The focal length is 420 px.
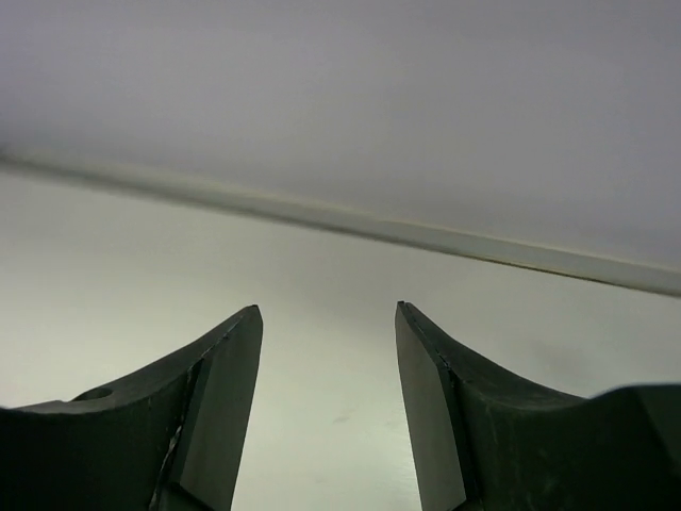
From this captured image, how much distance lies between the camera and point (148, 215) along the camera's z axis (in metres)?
0.526

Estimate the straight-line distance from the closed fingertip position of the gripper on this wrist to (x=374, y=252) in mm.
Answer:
312

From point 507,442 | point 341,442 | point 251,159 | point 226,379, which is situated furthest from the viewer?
point 251,159

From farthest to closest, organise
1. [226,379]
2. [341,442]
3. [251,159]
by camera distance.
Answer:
[251,159] > [341,442] > [226,379]

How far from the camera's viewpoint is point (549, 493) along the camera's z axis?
1.80 inches

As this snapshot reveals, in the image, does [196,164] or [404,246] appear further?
[196,164]

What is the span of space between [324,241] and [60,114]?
0.422 m

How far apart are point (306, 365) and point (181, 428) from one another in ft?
1.096

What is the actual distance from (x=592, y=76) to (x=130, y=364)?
0.473 m

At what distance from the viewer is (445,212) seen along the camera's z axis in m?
0.463

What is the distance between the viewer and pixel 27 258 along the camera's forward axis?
51.3 centimetres

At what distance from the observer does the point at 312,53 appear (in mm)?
355

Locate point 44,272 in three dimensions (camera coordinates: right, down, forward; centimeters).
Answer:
(-35.8, 1.6, 49.9)

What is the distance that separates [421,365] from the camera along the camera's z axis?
0.321ft

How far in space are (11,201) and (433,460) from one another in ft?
2.250

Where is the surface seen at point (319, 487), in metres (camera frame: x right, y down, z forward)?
(-0.019, 0.190, 0.347)

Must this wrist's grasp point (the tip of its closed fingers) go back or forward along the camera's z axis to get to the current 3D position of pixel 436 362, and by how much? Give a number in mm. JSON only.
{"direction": "back", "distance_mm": 59}

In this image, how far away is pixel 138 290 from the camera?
469 mm

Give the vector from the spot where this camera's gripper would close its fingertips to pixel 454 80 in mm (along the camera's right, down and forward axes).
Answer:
(93, -159, 179)

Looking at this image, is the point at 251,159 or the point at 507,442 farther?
the point at 251,159

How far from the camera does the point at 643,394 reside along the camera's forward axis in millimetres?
33

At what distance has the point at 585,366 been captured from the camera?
0.370 m

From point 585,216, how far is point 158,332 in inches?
17.42

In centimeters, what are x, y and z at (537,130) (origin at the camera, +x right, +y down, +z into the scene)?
(15.9, -10.4, 33.9)

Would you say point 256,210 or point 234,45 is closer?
point 234,45

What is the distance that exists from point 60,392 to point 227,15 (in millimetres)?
393

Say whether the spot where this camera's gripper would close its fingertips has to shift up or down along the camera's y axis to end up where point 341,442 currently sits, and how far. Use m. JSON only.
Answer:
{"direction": "down", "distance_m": 0.140}
